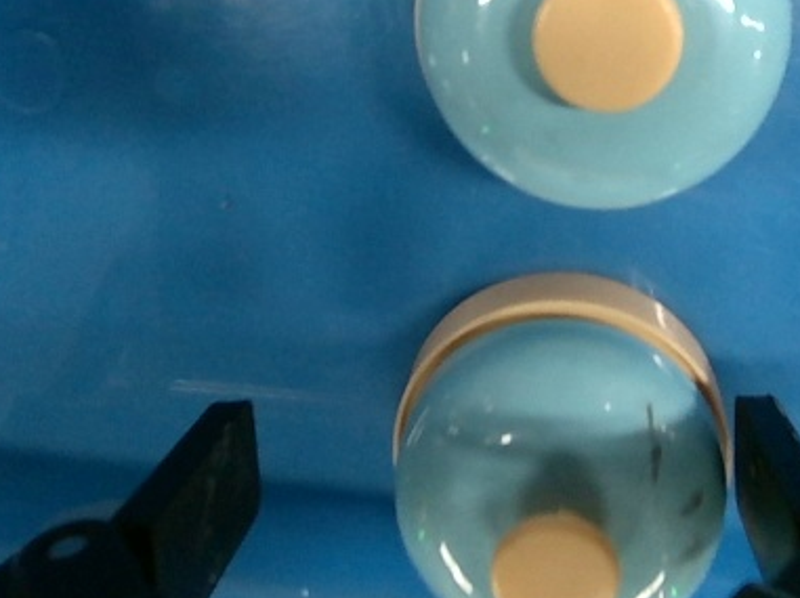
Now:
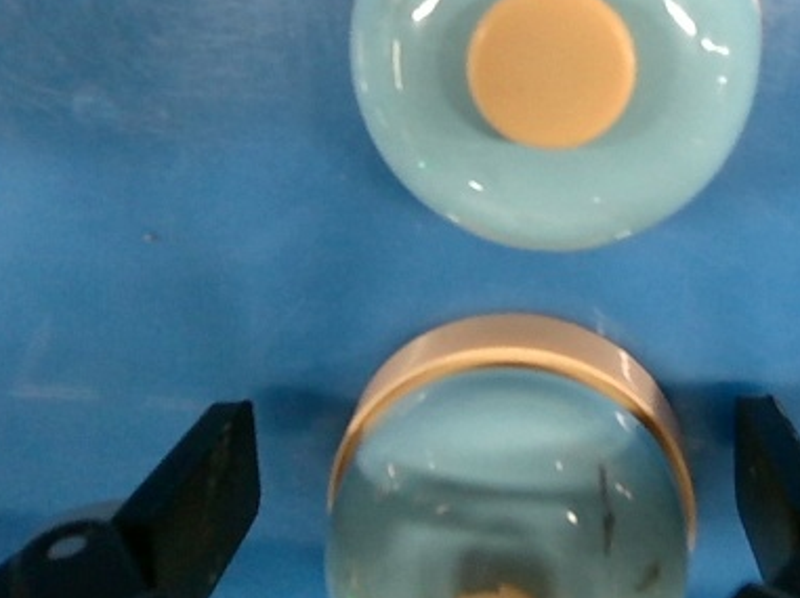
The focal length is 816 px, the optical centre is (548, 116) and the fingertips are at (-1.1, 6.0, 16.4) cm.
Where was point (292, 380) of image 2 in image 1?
[357, 337]
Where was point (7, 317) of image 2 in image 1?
[92, 281]
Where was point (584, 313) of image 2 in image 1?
[625, 270]
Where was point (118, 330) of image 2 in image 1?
[193, 291]
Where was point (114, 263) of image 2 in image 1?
[190, 229]
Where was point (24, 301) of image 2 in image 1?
[107, 265]
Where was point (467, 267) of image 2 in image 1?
[517, 229]
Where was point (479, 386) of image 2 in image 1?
[532, 336]
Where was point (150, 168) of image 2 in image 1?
[224, 140]
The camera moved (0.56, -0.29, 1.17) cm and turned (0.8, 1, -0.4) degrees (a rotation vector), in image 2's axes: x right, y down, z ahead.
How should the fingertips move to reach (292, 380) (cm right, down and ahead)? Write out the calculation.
In image 1: (357, 337)
Lens distortion: small
Without the rotation = (357, 337) rotated by (-0.8, -1, 0.4) degrees = (340, 349)
Parallax in x = 340 - 292 = 48 px
Pixels from centre = 340 - 548 = -208 px
Depth = (focal length × move right - pixels from centre × move ahead) / parallax = (816 × 0.56 - (-208) × 1.17) / 48 = (456.96 - (-243.36)) / 48 = 700.32 / 48 = 14.6 cm
Right of the camera = (x - centre x) × depth / focal length = (292 - 548) × 14.6 / 816 = -4.6 cm
Down from the camera = (y - centre y) × depth / focal length = (380 - 116) × 14.6 / 816 = 4.7 cm
From the fingertips = (right, down, depth) - fingertips = (-4.6, 4.7, 14.6) - (-1.1, 6.0, 16.4) = (-3.5, -1.3, -1.8) cm
Is that point where the fingertips would close? maybe
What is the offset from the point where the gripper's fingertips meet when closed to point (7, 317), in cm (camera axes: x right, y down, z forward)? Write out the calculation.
In image 1: (92, 281)
Lens distortion: small
Without the rotation = (92, 281) rotated by (-0.8, -1, 0.4) degrees = (71, 291)
Parallax in x = 71 - 7 = 64 px
Pixels from centre = 71 - 548 = -477 px
Depth = (focal length × move right - pixels from centre × move ahead) / parallax = (816 × 0.56 - (-477) × 1.17) / 64 = (456.96 - (-558.09)) / 64 = 1015.05 / 64 = 15.9 cm
Right of the camera ≈ -10.7 cm
Down from the camera ≈ 4.0 cm
From the fingertips = (right, down, depth) - fingertips = (-10.7, 4.0, 15.9) - (-1.1, 6.0, 16.4) = (-9.6, -2.0, -0.5) cm
Is that point where the fingertips would close? no
